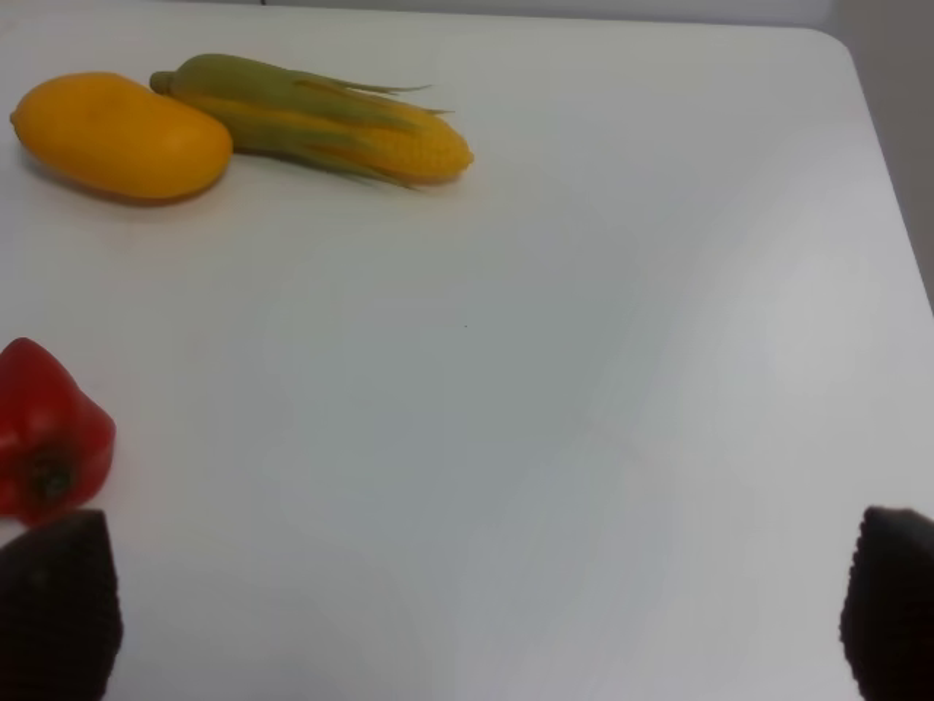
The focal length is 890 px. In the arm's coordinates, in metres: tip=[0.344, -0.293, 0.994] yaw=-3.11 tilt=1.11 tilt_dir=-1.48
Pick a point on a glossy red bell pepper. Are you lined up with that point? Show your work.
Glossy red bell pepper: pixel (56, 434)
Going straight down, the gripper lands: below the picture
Error right in the picture ≈ -0.174 m
Error up in the picture ≈ 0.150 m
Picture right, in the arm's axes = (cos(yaw), sin(yaw)) = (cos(-3.11), sin(-3.11)) = (-1.000, -0.032)
Picture up, in the arm's axes = (-sin(yaw), cos(yaw)) = (0.032, -1.000)
Move = error right × picture right + error up × picture up = -0.174 × (-1.000, -0.032) + 0.150 × (0.032, -1.000) = (0.179, -0.144) m
Target = tip + move = (0.344, -0.293) + (0.179, -0.144) = (0.523, -0.437) m
Length of the move = √(0.179² + (-0.144)²) = 0.230 m
Lined up (within 0.02 m)? 0.230 ≥ 0.02, so no
